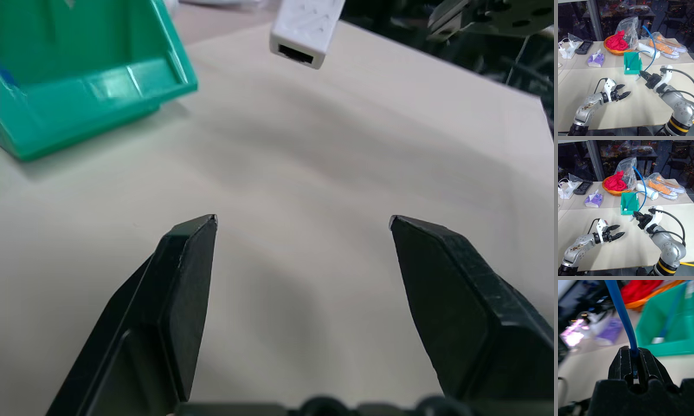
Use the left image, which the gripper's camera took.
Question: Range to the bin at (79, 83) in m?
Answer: about 0.172 m

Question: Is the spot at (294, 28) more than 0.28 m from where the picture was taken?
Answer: no

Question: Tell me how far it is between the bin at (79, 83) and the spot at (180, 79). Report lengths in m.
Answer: about 0.061 m

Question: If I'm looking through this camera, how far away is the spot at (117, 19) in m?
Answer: about 0.217 m

